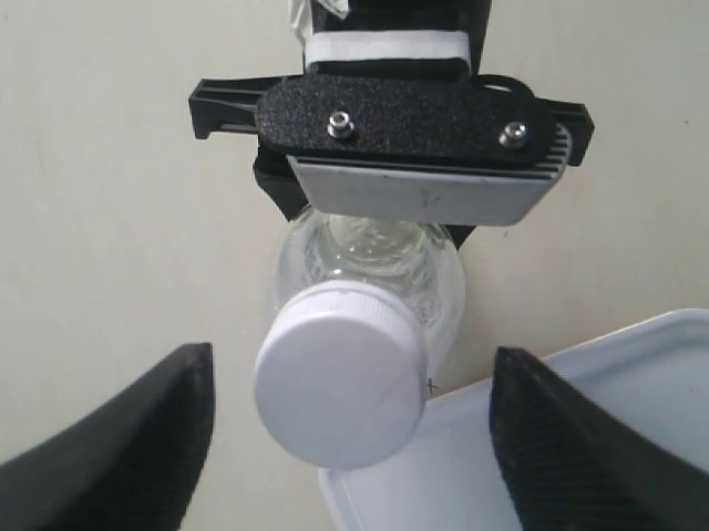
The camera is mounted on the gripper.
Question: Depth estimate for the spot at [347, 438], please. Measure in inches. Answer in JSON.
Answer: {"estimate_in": 5}

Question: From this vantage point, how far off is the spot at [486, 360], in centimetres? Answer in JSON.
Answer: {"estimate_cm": 34}

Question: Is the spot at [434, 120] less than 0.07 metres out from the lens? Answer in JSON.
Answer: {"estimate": false}

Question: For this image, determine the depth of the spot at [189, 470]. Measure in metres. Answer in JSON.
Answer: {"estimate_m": 0.11}

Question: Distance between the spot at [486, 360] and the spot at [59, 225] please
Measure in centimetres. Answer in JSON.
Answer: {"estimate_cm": 34}

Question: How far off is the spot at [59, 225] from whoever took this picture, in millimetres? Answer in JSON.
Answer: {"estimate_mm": 437}

